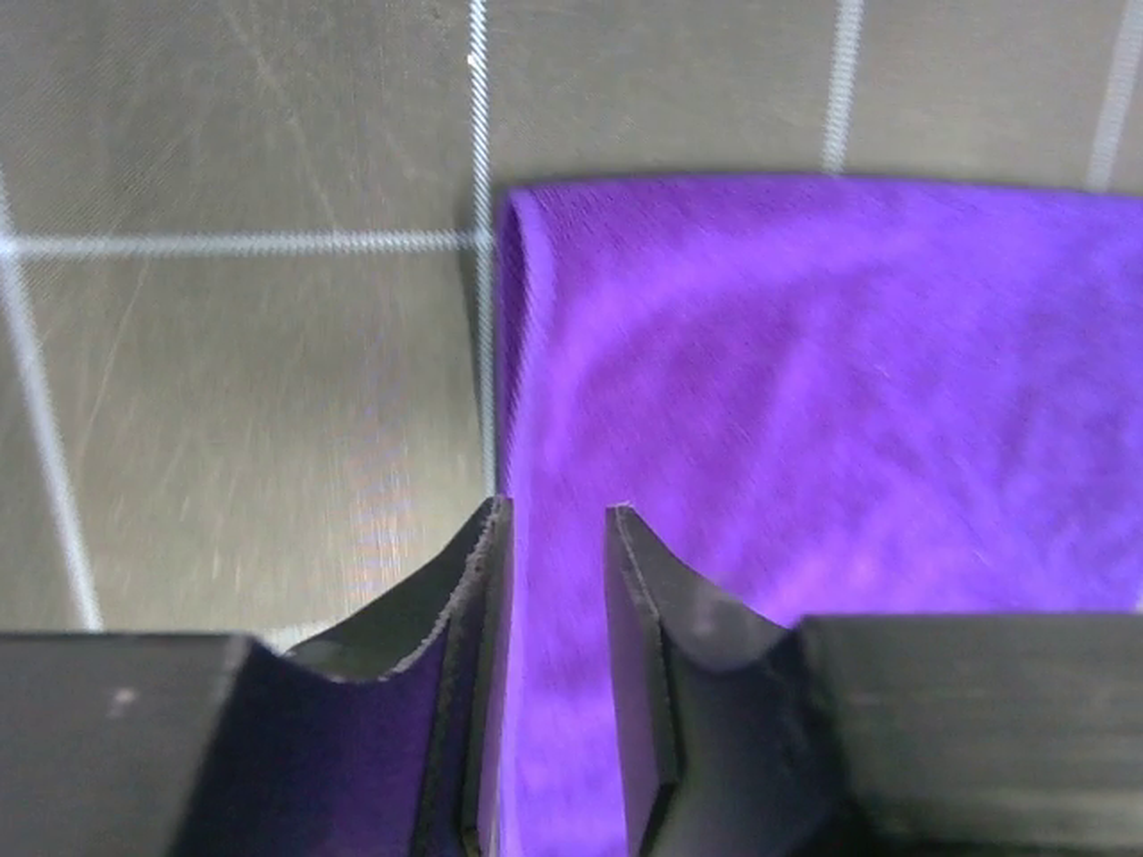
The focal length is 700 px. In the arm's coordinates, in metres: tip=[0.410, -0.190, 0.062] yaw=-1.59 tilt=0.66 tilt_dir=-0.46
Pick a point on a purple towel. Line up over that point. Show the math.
Purple towel: pixel (859, 388)
Going straight down, the gripper lands at: (500, 449)
Gap right in the picture ≈ 0.122 m
Gap up in the picture ≈ 0.008 m
Picture right, in the arm's axes = (cos(yaw), sin(yaw)) = (cos(-1.59), sin(-1.59)) = (-0.019, -1.000)
Picture up, in the arm's axes = (-sin(yaw), cos(yaw)) = (1.000, -0.019)
Move = gap right × picture right + gap up × picture up = 0.122 × (-0.019, -1.000) + 0.008 × (1.000, -0.019) = (0.006, -0.122) m
Goal = tip + move = (0.410, -0.190) + (0.006, -0.122) = (0.416, -0.312) m
Length of the move = √(0.006² + (-0.122)²) = 0.122 m
Lined up before moving (within 0.02 m)? 0.122 ≥ 0.02, so no
